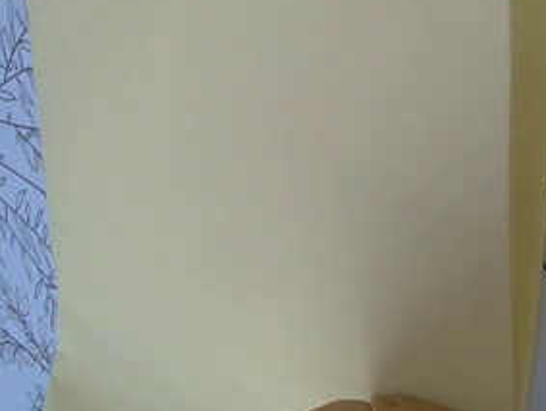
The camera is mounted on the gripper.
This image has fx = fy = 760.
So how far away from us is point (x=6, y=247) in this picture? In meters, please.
Roughly 0.176 metres
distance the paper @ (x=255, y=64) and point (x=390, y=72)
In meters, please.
Roughly 0.022 metres
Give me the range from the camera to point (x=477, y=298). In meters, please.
Roughly 0.076 metres
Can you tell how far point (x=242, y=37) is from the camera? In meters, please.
Roughly 0.093 metres
